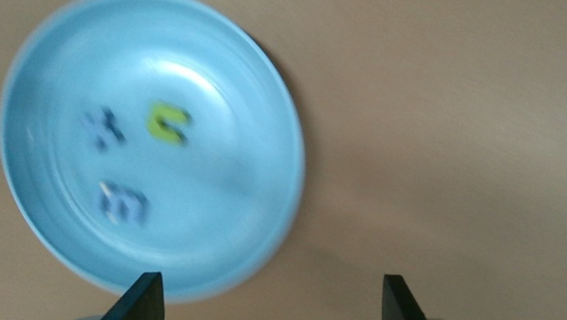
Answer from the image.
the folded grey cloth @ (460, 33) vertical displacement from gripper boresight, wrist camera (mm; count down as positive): not visible
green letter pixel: (167, 121)
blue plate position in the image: (153, 140)
